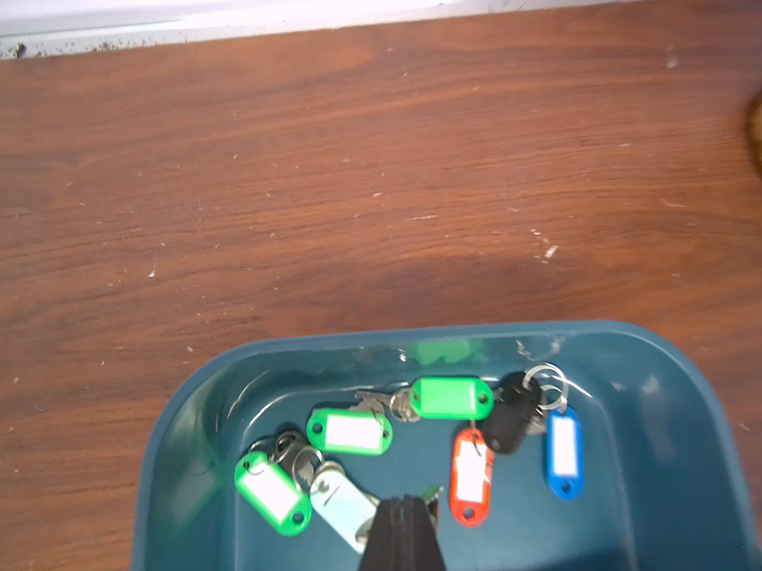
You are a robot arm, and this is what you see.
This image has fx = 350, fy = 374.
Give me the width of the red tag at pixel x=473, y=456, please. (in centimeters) Maybe 2.2 centimeters.
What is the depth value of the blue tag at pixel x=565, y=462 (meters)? Estimated at 0.198 meters.
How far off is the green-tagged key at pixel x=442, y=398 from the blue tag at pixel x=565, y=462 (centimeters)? About 7.8 centimeters, straight-line.
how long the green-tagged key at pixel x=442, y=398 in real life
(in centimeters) Roughly 4.9 centimeters at its longest.
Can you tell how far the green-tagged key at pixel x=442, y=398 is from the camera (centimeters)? Its depth is about 19.9 centimeters.
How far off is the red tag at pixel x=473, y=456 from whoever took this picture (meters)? The depth is 0.197 meters.
